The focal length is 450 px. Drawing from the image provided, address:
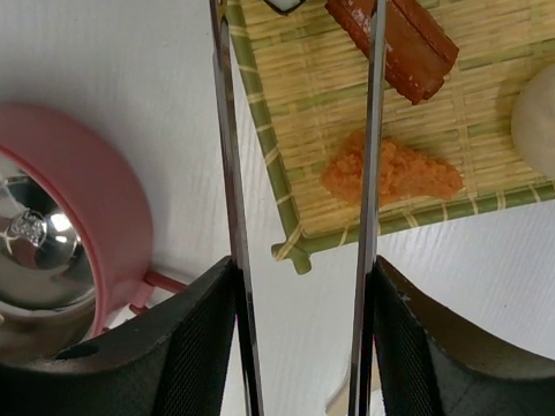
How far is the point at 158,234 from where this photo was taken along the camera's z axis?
27.4 centimetres

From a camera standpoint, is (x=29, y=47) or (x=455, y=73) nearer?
(x=455, y=73)

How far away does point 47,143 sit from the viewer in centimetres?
21.8

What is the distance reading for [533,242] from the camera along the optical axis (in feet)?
0.820

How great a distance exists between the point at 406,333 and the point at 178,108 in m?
0.192

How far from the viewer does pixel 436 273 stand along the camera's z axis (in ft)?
0.863

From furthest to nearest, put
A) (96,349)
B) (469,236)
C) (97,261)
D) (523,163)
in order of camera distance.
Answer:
(469,236) → (523,163) → (97,261) → (96,349)

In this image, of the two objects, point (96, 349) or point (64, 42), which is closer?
point (96, 349)

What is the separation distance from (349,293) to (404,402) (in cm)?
18.1

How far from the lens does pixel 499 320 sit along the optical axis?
0.883ft

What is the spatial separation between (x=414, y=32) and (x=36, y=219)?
231 millimetres

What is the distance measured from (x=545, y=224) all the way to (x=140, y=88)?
9.33 inches

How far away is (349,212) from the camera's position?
241 millimetres

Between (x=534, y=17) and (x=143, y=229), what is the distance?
0.761ft

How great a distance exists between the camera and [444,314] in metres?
0.095

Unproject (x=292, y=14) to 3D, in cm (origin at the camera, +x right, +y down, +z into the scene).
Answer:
(0.7, -9.5, 21.9)

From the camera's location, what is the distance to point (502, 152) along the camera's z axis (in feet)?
0.752

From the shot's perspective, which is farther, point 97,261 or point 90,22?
point 90,22

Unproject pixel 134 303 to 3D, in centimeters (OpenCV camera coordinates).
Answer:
(-8.5, 5.7, 27.9)

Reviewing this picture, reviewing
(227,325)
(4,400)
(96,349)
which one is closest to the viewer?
(4,400)

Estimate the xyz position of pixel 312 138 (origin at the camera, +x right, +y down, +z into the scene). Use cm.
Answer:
(1.8, -3.6, 23.6)

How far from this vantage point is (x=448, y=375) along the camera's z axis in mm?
66
